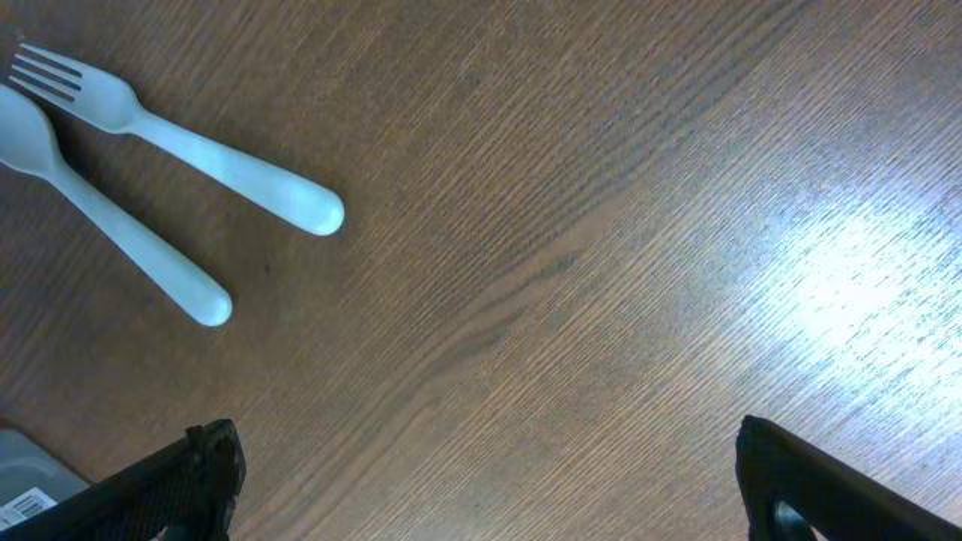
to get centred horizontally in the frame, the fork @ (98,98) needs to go right.
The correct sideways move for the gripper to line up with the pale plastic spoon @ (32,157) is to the left.
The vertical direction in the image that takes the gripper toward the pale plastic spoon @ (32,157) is up.
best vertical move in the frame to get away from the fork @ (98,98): down
